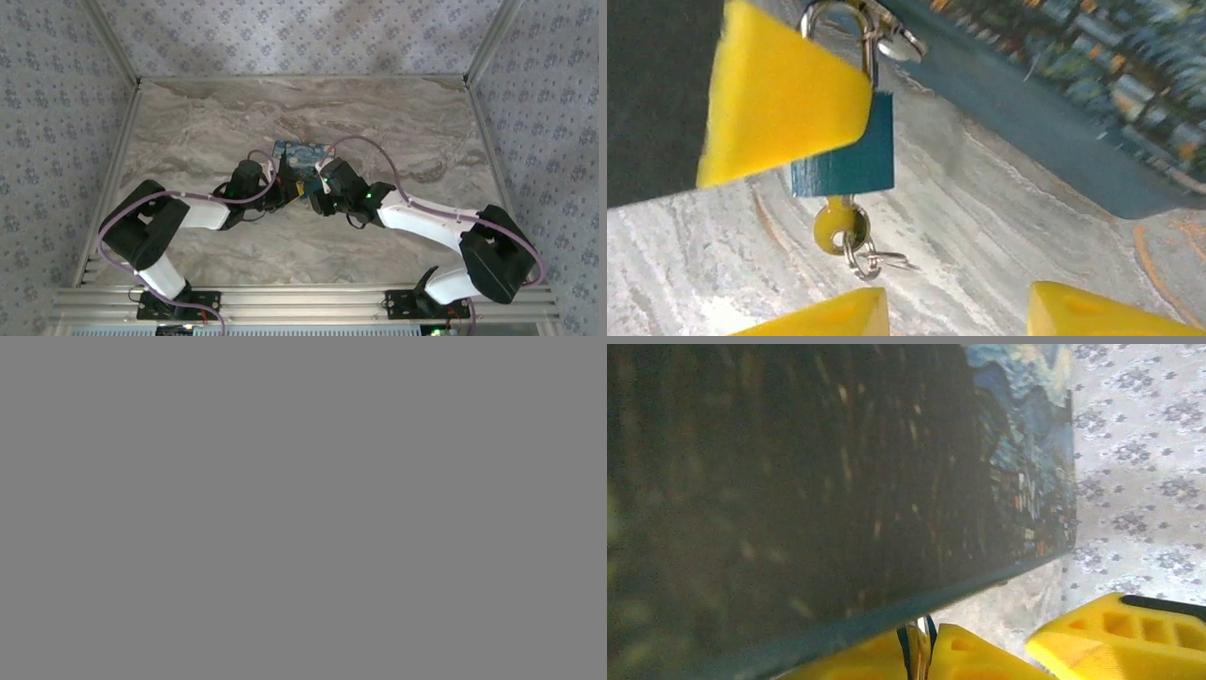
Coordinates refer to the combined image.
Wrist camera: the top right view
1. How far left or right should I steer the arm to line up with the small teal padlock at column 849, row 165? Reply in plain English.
25 millimeters to the left.
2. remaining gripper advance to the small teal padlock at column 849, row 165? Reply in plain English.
Looks like 32 millimeters.
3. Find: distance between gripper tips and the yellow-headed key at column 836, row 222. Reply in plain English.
Close to 33 millimeters.
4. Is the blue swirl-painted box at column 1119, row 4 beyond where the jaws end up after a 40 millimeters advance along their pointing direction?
Nope.
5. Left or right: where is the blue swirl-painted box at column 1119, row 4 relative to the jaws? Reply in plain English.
Right, I think.
